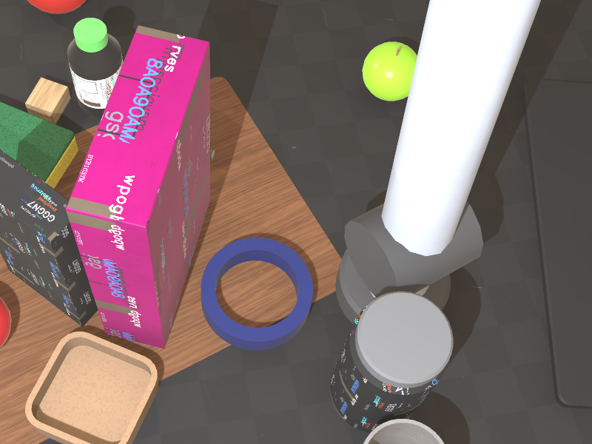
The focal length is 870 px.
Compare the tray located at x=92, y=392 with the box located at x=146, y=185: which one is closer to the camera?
the box

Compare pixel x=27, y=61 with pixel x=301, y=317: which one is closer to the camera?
pixel x=301, y=317

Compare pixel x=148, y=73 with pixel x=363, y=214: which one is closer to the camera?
pixel x=148, y=73

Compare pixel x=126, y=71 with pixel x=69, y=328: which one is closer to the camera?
pixel x=126, y=71

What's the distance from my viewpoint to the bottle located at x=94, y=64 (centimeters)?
about 81.1 centimeters

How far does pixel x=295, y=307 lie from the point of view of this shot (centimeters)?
about 78.0 centimeters

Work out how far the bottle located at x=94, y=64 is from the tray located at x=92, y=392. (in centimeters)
about 30.1 centimeters

